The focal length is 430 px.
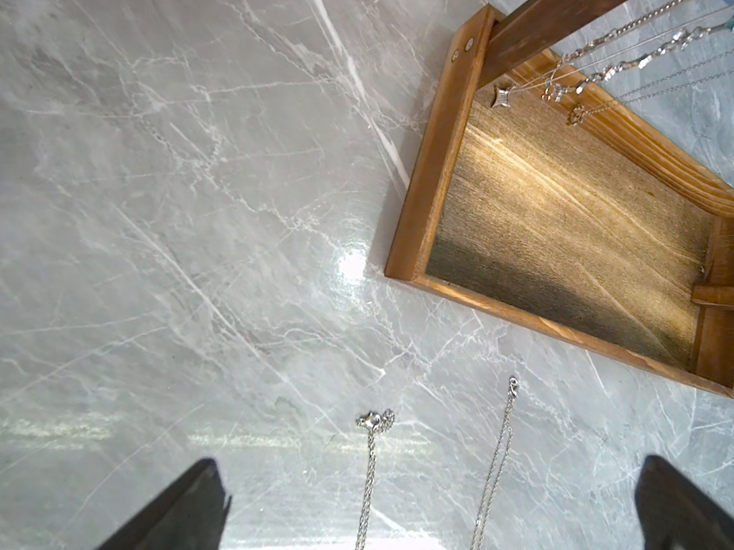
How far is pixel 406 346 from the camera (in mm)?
248

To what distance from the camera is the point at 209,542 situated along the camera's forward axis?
0.320ft

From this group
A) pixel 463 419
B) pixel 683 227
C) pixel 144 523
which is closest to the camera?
pixel 144 523

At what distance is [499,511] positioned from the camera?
0.274 meters

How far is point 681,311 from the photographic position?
32.7 cm

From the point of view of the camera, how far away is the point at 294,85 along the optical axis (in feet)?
0.726

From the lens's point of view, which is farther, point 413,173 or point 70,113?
point 413,173

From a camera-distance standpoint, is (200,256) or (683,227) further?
(683,227)

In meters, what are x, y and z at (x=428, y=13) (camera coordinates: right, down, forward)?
(0.038, -0.148, 0.243)

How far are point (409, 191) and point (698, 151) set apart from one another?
0.974ft

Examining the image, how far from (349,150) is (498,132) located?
101mm

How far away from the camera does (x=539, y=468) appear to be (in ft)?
0.932

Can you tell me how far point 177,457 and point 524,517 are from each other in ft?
0.700

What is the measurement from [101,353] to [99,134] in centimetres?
8.7

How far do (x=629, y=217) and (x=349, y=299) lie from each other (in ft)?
0.751

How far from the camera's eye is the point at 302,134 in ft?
0.734

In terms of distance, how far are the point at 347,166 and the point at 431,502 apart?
18.8 cm

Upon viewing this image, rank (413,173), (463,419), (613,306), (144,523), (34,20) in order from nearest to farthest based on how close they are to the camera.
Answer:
(144,523)
(34,20)
(413,173)
(463,419)
(613,306)

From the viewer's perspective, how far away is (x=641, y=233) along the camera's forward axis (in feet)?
1.011

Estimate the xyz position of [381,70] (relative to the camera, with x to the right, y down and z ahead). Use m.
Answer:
(0.009, -0.110, 0.236)

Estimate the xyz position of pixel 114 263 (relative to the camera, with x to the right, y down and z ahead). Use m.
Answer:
(-0.105, -0.006, 0.202)

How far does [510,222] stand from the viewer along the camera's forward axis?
10.46 inches

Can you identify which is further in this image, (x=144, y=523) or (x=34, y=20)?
(x=34, y=20)
